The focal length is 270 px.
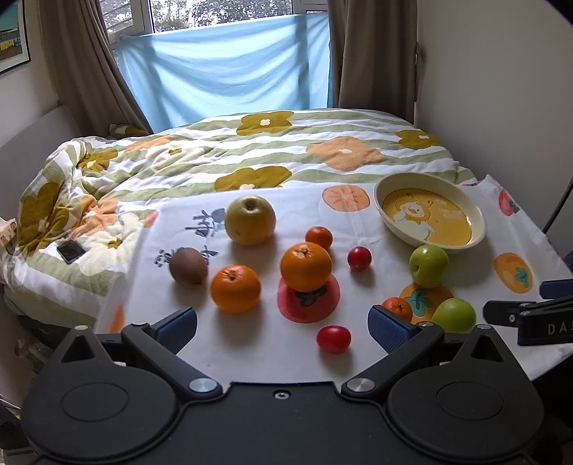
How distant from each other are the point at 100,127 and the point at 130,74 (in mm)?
406

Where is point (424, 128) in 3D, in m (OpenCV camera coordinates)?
(0.837, -0.707, 1.295)

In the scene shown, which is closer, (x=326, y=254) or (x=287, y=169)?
(x=326, y=254)

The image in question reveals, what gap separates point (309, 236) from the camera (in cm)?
35.5

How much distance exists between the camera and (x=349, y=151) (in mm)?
950

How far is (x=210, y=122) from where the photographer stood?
1.236 metres

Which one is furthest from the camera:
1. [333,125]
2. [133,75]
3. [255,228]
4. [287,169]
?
[133,75]

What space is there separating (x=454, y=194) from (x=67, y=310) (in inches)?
39.39

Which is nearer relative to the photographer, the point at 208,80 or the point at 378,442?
the point at 378,442

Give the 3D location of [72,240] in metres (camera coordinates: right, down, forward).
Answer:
(-0.742, -0.029, 0.730)

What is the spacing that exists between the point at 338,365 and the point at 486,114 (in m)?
1.184

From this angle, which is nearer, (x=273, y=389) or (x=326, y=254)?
(x=273, y=389)

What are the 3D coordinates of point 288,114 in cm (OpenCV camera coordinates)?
(3.2, -67.0, 121.3)

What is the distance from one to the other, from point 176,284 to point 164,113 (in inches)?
62.52

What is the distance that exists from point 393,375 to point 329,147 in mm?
1017

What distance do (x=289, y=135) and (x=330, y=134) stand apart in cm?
17.9

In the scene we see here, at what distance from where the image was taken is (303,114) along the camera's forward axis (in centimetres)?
119.7

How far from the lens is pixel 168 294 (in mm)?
330

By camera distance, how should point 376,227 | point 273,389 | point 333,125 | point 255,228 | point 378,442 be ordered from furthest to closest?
point 333,125, point 376,227, point 255,228, point 273,389, point 378,442

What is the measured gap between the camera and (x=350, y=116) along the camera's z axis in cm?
117.4

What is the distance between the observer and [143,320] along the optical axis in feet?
0.990

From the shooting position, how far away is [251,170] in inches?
34.84

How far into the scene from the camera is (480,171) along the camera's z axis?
916 millimetres
